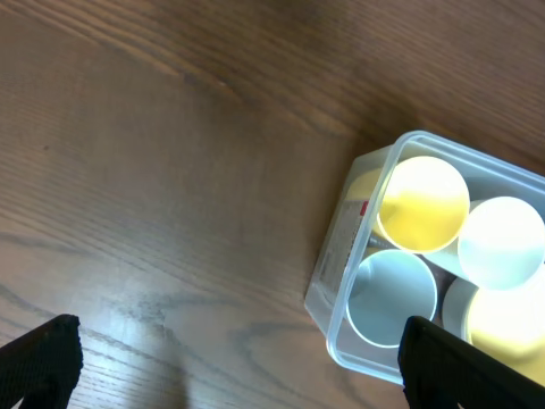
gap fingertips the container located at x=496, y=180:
30 cm
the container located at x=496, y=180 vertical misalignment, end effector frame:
4 cm down
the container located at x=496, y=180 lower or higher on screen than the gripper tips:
higher
